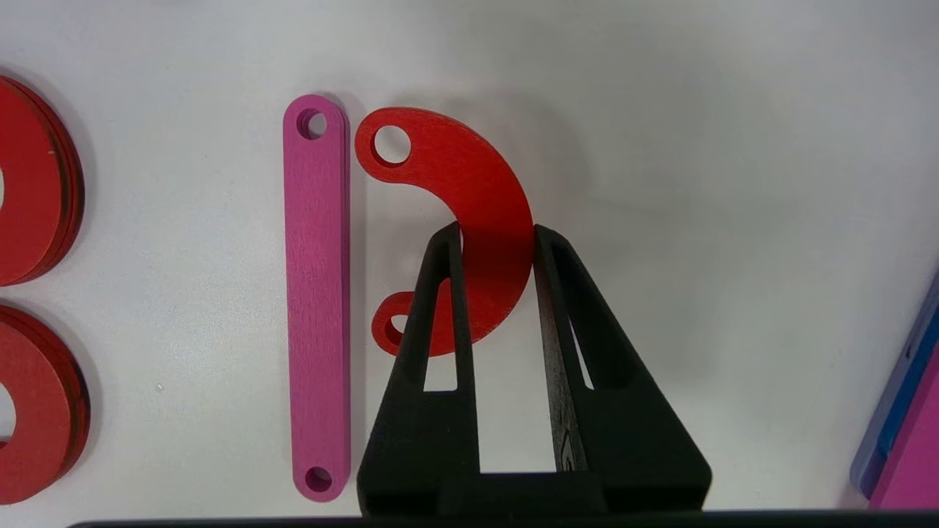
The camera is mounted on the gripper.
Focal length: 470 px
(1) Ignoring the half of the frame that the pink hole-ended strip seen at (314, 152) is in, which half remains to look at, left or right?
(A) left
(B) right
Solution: B
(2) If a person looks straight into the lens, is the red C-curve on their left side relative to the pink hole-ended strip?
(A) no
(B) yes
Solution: B
